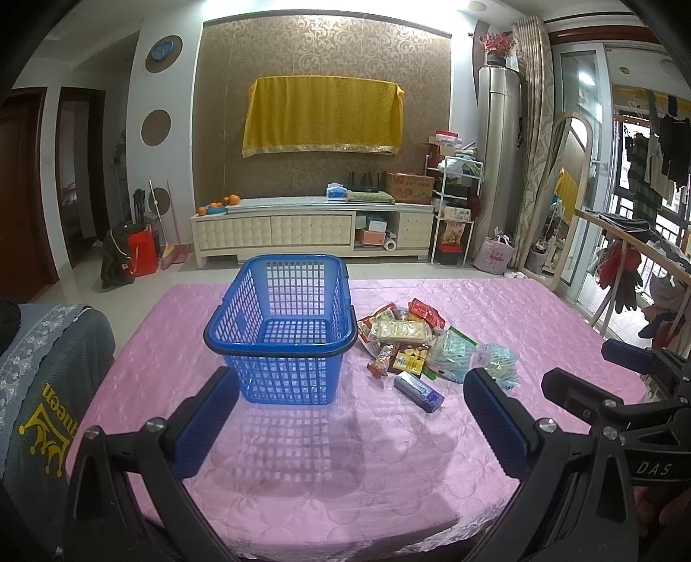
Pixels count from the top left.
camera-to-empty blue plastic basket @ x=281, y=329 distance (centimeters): 47
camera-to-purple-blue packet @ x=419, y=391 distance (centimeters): 34
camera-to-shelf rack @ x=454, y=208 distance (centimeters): 167
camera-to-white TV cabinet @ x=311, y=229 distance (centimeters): 167
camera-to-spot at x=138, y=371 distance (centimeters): 33
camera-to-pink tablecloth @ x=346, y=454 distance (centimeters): 27
